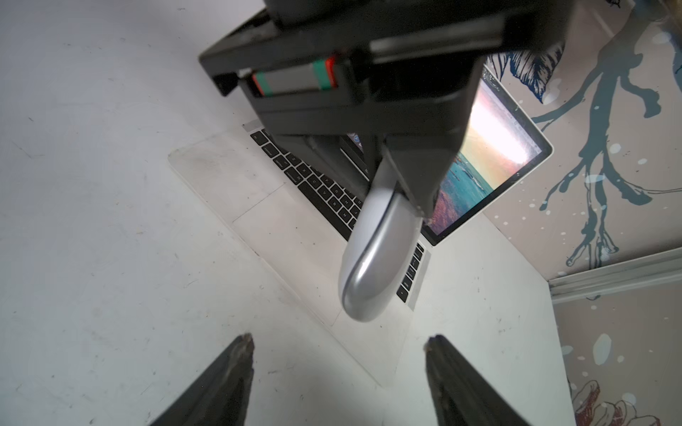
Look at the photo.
the laptop side-to-side offset from the fingertips: 5.9 centimetres left
remaining stroke from the gripper tips to the laptop: 18.5 centimetres
